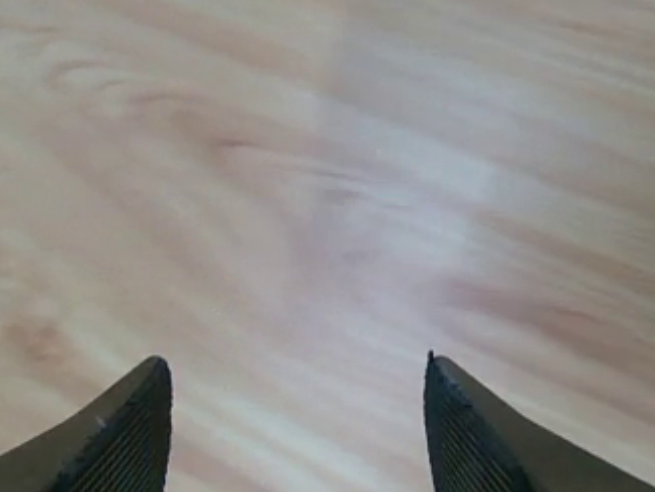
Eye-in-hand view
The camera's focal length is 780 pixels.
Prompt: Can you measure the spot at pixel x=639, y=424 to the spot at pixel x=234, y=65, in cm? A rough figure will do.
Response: 15 centimetres

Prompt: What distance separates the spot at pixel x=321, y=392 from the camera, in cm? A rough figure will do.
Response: 24 centimetres

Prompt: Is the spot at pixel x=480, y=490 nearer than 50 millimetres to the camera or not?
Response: nope

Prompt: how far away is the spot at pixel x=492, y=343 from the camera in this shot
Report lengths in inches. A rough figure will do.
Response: 9 inches

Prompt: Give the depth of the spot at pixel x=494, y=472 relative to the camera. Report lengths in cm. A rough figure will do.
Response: 10 centimetres

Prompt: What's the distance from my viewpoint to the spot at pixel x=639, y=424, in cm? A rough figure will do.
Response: 20 centimetres

